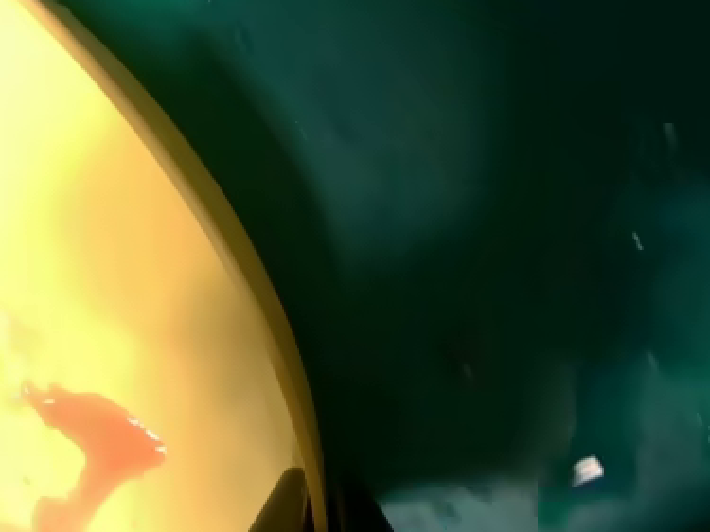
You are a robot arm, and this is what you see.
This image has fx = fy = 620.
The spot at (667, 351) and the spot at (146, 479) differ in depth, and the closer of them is the spot at (667, 351).
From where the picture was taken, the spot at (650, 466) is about 0.09 metres away.
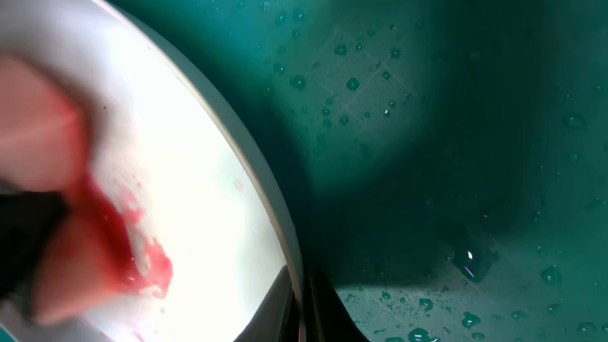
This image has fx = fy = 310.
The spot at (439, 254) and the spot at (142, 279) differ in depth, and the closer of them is the spot at (439, 254).
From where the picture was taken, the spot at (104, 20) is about 0.09 metres away.
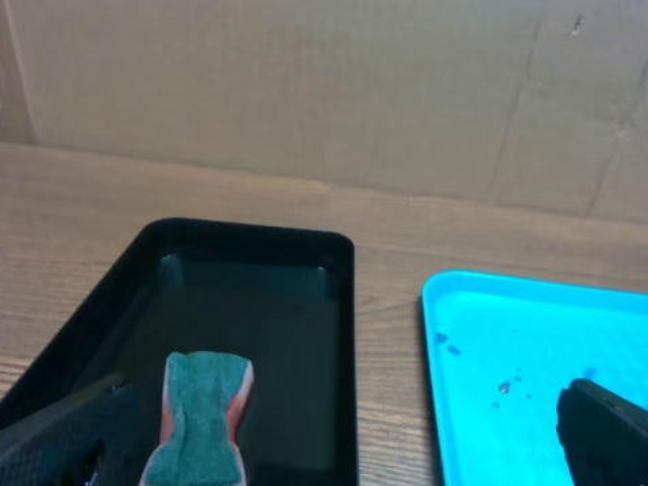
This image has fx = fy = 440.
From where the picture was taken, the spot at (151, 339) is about 0.33 metres away.
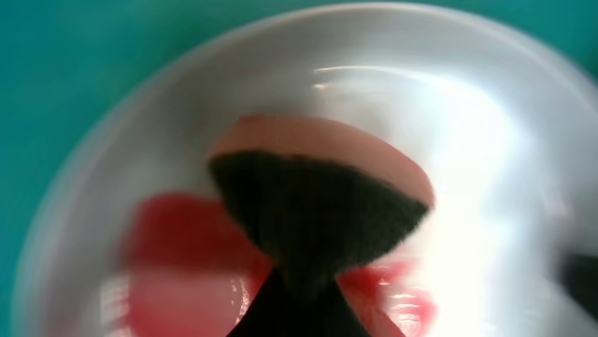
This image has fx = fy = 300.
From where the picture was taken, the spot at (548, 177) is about 0.11 metres away.
